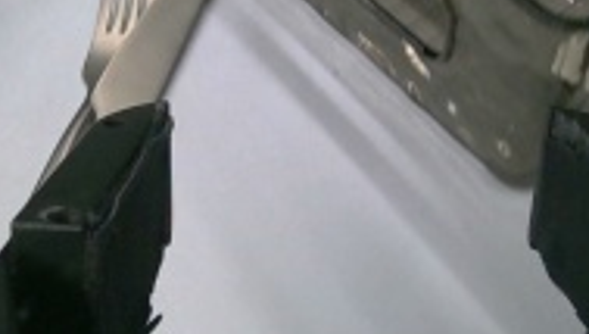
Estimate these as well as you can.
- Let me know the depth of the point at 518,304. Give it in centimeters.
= 18.7
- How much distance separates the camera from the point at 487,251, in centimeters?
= 19.6
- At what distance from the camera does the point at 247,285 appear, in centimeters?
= 20.0
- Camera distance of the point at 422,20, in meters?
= 0.239
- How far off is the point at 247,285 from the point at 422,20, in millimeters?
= 112
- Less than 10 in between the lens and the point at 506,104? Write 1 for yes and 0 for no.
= 1
